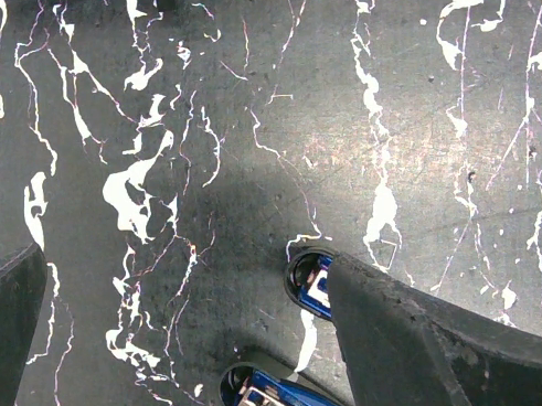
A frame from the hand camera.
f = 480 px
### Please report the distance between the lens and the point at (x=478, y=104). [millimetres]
237 millimetres

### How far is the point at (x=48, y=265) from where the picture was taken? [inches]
9.5 inches

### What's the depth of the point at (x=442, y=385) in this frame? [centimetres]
8.8 centimetres

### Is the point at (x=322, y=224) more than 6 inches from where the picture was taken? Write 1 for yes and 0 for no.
1

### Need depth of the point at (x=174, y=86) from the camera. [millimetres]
238 millimetres

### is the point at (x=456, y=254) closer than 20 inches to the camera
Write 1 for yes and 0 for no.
1

